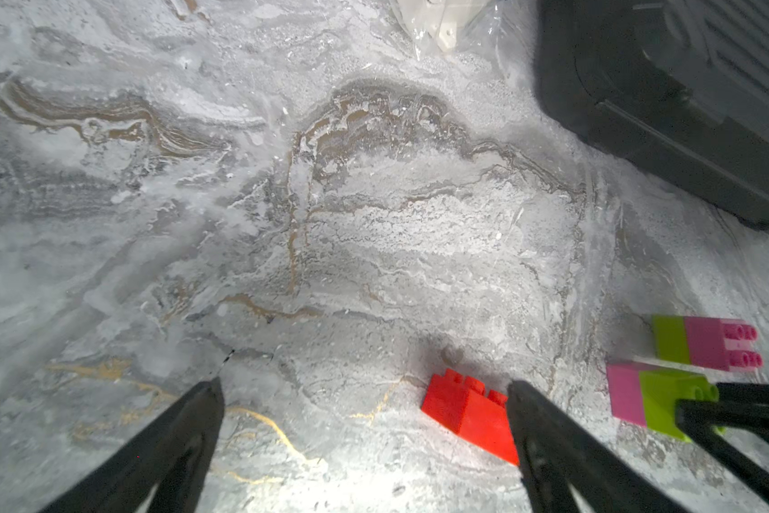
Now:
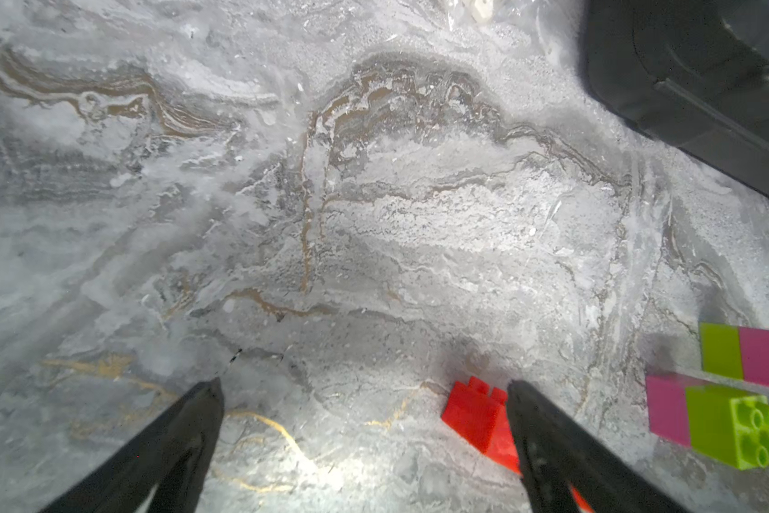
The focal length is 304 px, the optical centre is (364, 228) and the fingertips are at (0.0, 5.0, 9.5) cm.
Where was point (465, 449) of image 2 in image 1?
[443, 438]
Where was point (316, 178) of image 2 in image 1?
[301, 191]
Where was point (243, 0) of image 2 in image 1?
[233, 35]
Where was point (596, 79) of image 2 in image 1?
[549, 100]
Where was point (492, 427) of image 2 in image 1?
[465, 413]
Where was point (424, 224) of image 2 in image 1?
[400, 231]
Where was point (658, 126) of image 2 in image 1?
[605, 140]
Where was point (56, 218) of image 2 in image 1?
[60, 233]
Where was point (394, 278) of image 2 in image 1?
[374, 281]
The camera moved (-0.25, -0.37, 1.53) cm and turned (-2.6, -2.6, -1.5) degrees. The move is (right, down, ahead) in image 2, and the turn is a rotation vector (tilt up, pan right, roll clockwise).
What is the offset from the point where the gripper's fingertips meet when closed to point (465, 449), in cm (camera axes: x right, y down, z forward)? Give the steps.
Match in image 1: (443, 438)
Lens distortion: small
Without the rotation = (443, 438) rotated by (2.6, 2.6, 1.5) degrees = (450, 423)
Shift in y = 423 - 449 = -26 px
Pixels from centre = 423 - 228 = 195 px
Depth = (focal length * move down - pixels from centre * move ahead) / shift = (304 * (-0.37) - 195 * 1.53) / (-26) = (-112.48 - 298.35) / (-26) = -410.83 / (-26) = 15.8 cm
Right of the camera ≈ 5.3 cm
Down from the camera ≈ 10.8 cm
From the fingertips = (right, down, depth) - fingertips = (5.3, 10.8, 15.8) - (0.0, 5.0, 9.5) = (5.3, 5.8, 6.3) cm
Between the fingers? no
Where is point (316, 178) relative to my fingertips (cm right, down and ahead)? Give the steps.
Match in image 1: (301, 191)
Lens distortion: small
Without the rotation = (301, 191) rotated by (2.6, 2.6, 1.5) degrees = (316, 176)
Shift in y = 176 - 178 = -2 px, too small to triangulate
Depth ≈ 14.5 cm
Right of the camera = (x - centre x) * depth / focal length = (316 - 364) * 14.5 / 304 = -2.3 cm
Down from the camera = (y - centre y) * depth / focal length = (178 - 228) * 14.5 / 304 = -2.4 cm
From the fingertips = (right, down, depth) - fingertips = (-2.3, -2.4, 14.5) - (0.0, 5.0, 9.5) = (-2.3, -7.4, 5.0) cm
Between the fingers? no
